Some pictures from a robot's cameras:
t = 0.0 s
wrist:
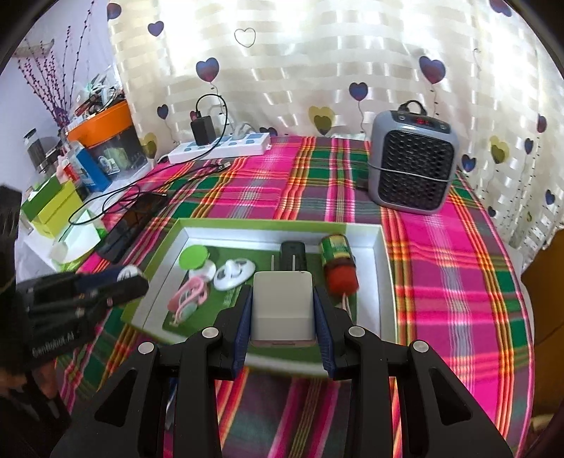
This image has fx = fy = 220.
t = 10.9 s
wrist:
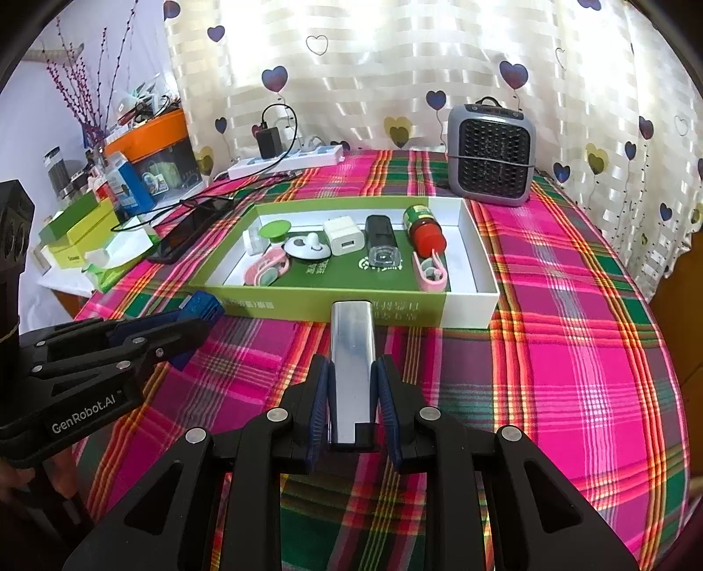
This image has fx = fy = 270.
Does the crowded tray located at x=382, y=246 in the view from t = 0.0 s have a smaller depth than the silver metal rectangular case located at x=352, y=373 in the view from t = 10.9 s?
No.

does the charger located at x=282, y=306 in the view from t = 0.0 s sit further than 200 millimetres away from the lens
No.

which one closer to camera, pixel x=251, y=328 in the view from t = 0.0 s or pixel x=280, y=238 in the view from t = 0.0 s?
pixel x=251, y=328 in the view from t = 0.0 s

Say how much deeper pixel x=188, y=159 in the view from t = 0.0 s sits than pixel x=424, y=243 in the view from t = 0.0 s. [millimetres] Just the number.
236

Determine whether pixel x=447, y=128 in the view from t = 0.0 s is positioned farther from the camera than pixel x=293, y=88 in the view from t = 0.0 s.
No.

